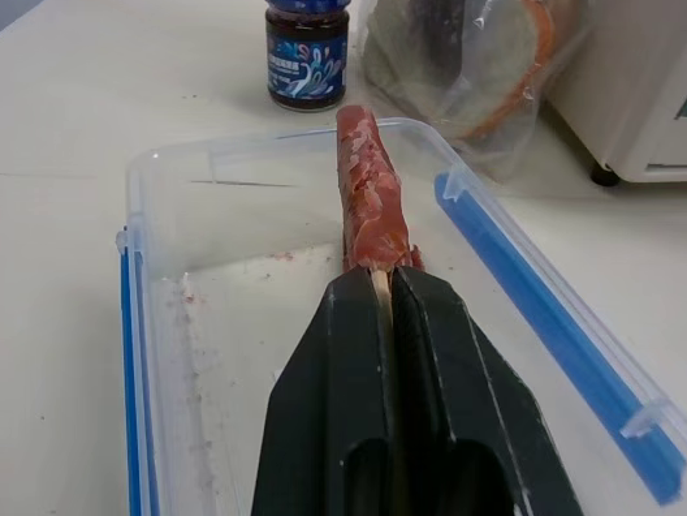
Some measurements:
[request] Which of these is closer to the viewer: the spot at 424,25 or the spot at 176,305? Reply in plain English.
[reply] Comparing the spot at 424,25 with the spot at 176,305, the nearer to the camera is the spot at 176,305.
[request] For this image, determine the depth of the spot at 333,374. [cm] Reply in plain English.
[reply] The z-distance from the camera to the spot at 333,374 is 6.5 cm.
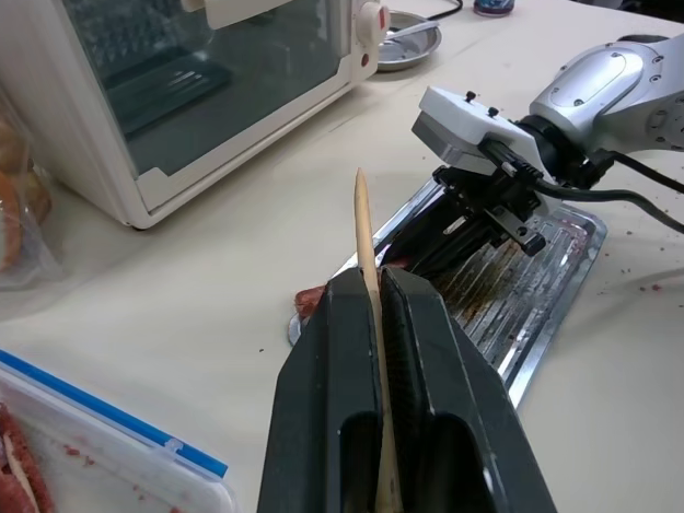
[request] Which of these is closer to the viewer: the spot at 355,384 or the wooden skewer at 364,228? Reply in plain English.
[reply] Comparing the spot at 355,384 with the wooden skewer at 364,228, the nearer to the camera is the spot at 355,384.
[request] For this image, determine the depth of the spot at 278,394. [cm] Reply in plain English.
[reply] The z-distance from the camera to the spot at 278,394 is 6.7 cm.
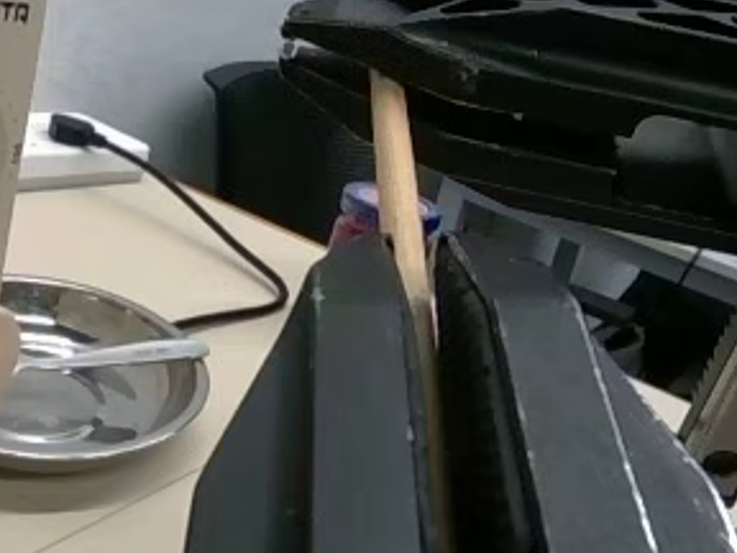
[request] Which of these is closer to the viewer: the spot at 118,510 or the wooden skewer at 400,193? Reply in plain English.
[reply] Comparing the spot at 118,510 with the wooden skewer at 400,193, the nearer to the camera is the wooden skewer at 400,193.
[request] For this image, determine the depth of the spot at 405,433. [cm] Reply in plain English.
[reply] The z-distance from the camera to the spot at 405,433 is 6.6 cm.
